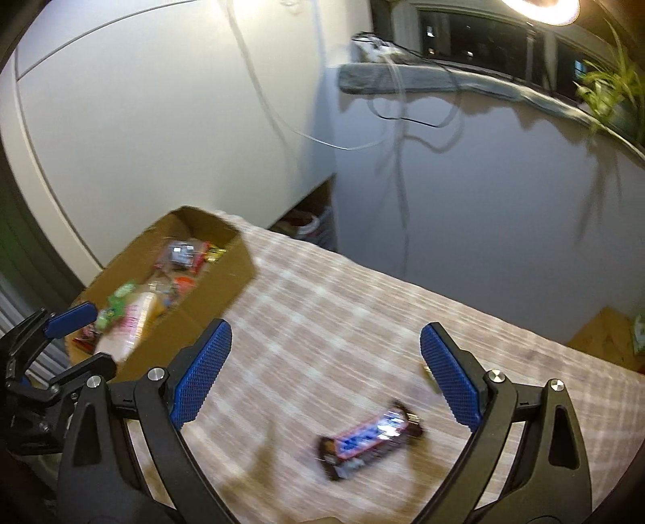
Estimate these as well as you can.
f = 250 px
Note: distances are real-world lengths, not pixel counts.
Please give distance of pixel (344, 340) from pixel (518, 301). Reply in plain English. Estimated: 67.2cm.
Please give distance of pixel (137, 154) from pixel (319, 461). Reply in plain English. Estimated: 42.7cm.
Please give distance of pixel (242, 196) from pixel (162, 331). Reply in plain English. Estimated: 34.9cm.
How far off is pixel (162, 331) from whoever took this picture? Reply in plain English. Depth: 18.4cm.
Is pixel (422, 220) at less than 110cm from the camera? Yes
Tell me the distance from the camera to pixel (518, 301). Reply in plain English. Roughly 57.4cm.
